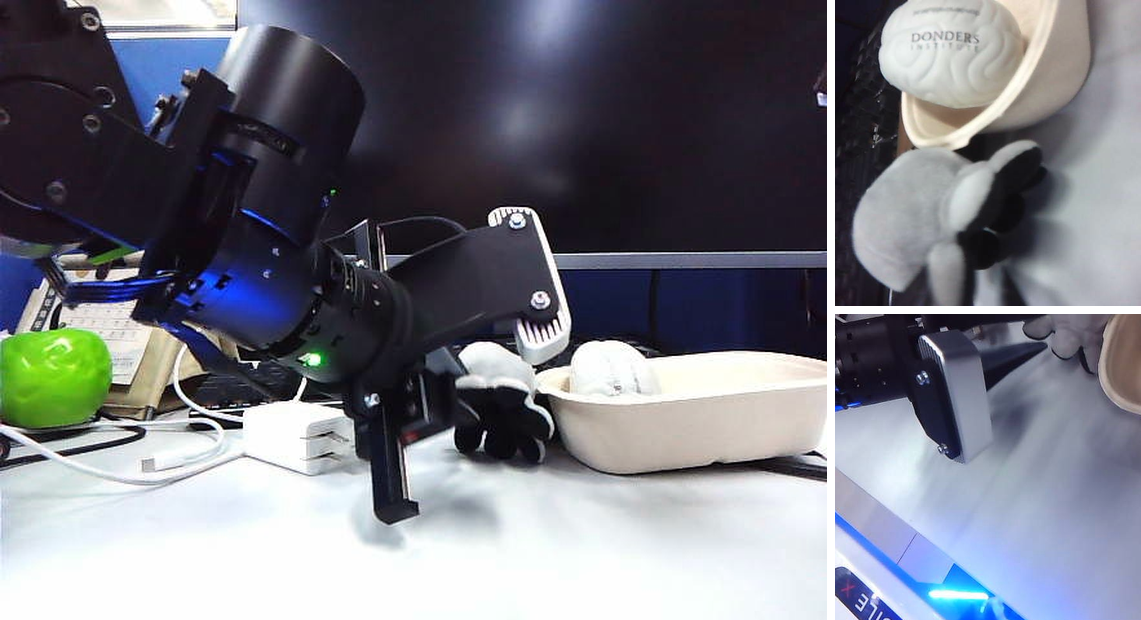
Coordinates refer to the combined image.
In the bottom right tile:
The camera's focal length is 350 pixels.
Q: How far into the scene is the surface at (838, 463), counting from the camera?
A) 39.6 cm B) 9.3 cm C) 19.2 cm D) 81.7 cm
A: A
Q: Guess how far the surface at (963, 430) is from the lens.
A) 83.6 cm B) 51.0 cm C) 19.0 cm D) 31.1 cm
A: C
Q: How far is the surface at (900, 430) beyond the surface at (1128, 559) as seen from the camera?
A) 12.1 cm B) 6.3 cm
A: A
Q: Depth of the surface at (903, 424) from the viewer?
A) 37.1 cm B) 22.3 cm
A: A
Q: Depth of the surface at (1033, 472) from the viewer?
A) 29.7 cm B) 63.4 cm
A: A
